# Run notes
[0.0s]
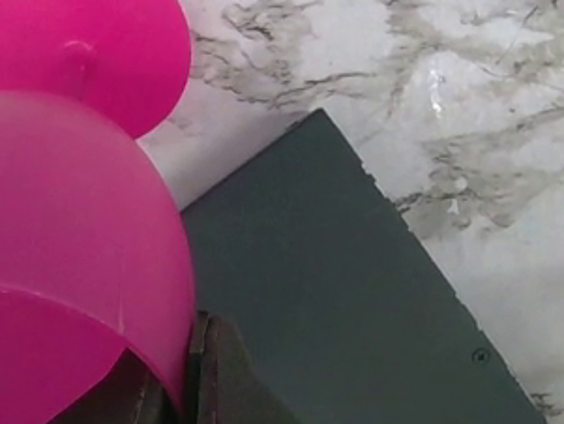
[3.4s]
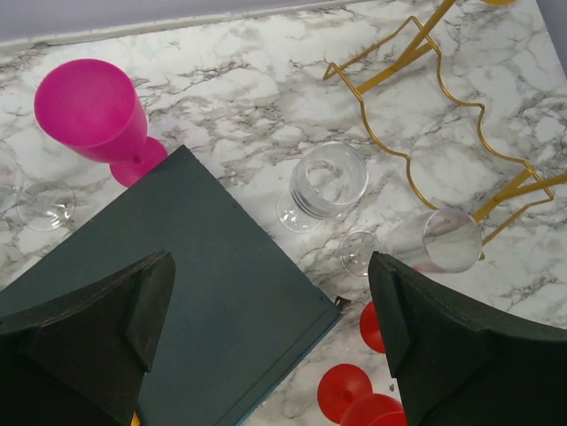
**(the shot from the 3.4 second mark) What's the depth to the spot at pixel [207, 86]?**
493 millimeters

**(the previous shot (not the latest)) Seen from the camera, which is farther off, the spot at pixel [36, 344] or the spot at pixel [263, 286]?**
The spot at pixel [263, 286]

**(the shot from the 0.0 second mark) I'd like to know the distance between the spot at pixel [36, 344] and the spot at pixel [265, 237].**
105 millimeters

